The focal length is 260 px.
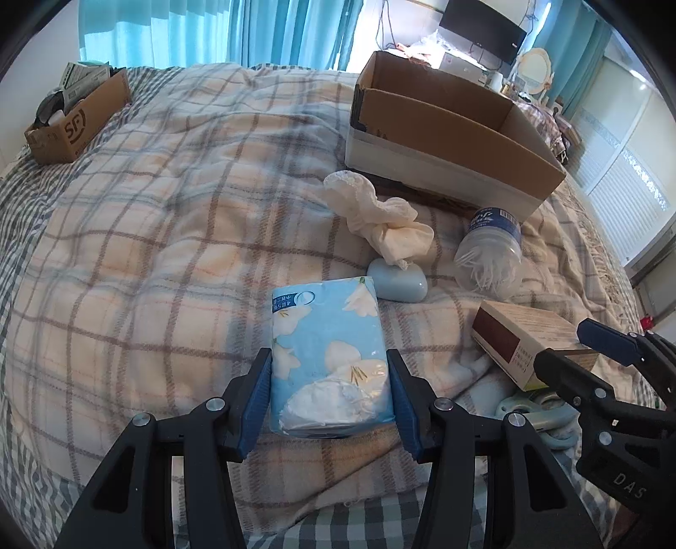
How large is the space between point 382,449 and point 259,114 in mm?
340

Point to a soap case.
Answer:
(397,283)

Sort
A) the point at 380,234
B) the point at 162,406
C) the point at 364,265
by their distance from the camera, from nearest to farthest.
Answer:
1. the point at 162,406
2. the point at 380,234
3. the point at 364,265

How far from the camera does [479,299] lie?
0.187 meters

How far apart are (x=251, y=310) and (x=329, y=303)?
0.075m

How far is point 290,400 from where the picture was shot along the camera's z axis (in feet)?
0.313

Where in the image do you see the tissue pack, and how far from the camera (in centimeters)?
(330, 355), 10.5 centimeters

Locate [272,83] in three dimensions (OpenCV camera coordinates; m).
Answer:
(-0.096, -0.357, 0.340)

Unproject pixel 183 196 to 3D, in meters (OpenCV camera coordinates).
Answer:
(-0.132, -0.085, 0.201)

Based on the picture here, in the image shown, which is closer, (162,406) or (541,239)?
(162,406)

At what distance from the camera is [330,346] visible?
0.107 metres

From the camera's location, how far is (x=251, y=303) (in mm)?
177

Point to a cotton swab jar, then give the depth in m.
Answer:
(490, 254), 0.173 m

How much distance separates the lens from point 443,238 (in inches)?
9.13

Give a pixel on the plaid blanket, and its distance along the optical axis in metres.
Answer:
(169, 220), 0.197 metres

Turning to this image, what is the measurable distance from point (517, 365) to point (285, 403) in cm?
13.6

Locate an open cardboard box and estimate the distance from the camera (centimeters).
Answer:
(448, 139), 17.5 centimeters

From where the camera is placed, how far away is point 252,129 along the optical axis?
0.243 m

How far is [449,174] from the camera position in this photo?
0.671 feet

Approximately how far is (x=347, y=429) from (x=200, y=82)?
20.83 inches

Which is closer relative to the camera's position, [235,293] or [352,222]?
[235,293]

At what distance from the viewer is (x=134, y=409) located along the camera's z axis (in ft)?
0.403
